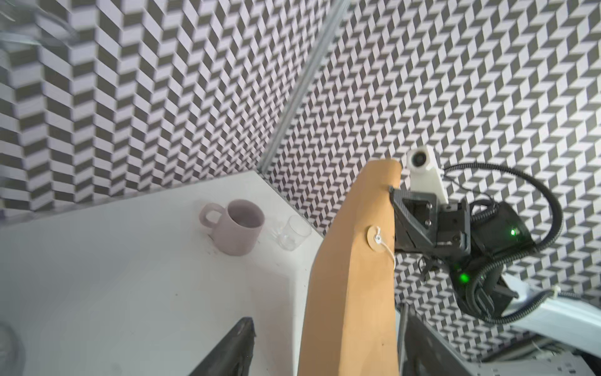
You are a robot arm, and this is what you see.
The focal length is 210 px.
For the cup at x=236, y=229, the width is 14.2 centimeters.
